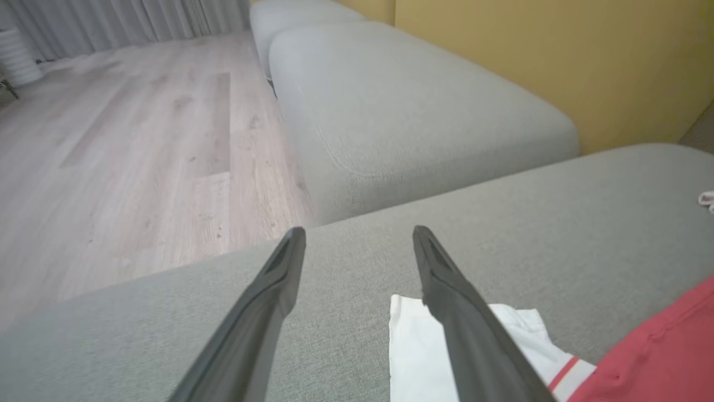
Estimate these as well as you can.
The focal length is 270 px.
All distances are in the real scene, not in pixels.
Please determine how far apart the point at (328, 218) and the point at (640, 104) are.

The vector from the point at (328, 218) to the point at (640, 104) has a length of 67.1 cm.

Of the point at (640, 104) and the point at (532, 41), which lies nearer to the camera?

Checking the point at (640, 104) against the point at (532, 41), the one with less depth is the point at (640, 104).

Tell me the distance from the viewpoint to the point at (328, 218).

From where the picture was taken, the point at (328, 218) is about 54.3 cm away.

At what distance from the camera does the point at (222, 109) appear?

The distance between the lens and the point at (222, 109) is 143.8 cm.

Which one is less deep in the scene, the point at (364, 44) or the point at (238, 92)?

Between the point at (364, 44) and the point at (238, 92), the one more in the foreground is the point at (364, 44).

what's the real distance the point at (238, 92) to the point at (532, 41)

Taking depth into account, the point at (238, 92) and the point at (532, 41) are 149.0 cm apart.

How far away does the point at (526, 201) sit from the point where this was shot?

In camera coordinates, the point at (526, 201) has a depth of 34.6 cm.

